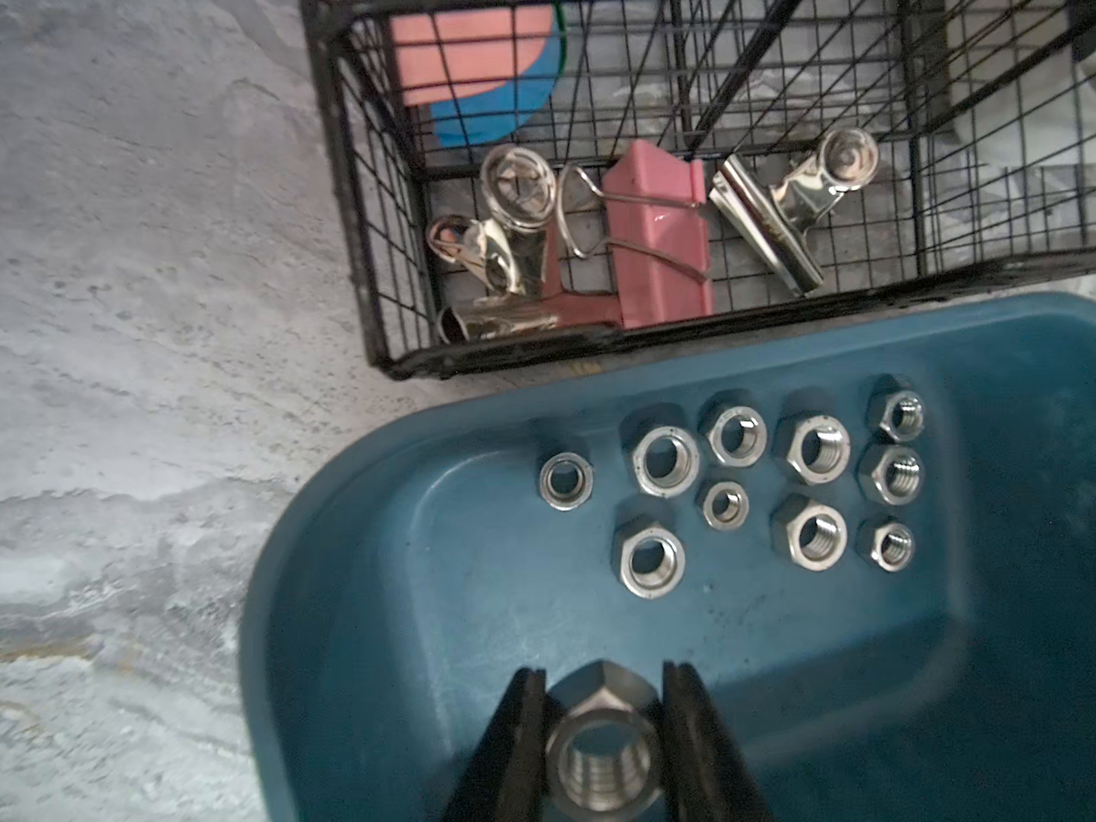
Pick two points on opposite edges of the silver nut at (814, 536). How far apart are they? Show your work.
Physical size ≈ 2.8 cm
Edge pixels: (772, 520), (844, 548)
Size in the image = √((844 − 772)² + (548 − 520)²) = 77 px
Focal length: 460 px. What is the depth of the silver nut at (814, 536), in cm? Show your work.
Depth = focal length × physical size / size in the image = 460 × 2.8 / 77 = 16.7 cm
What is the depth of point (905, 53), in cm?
16.6
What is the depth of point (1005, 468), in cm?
15.7
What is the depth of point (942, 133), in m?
0.170
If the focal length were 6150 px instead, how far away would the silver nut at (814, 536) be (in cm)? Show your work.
Depth = focal length × physical size / size in the image = 6150 × 2.8 / 77 = 223.6 cm
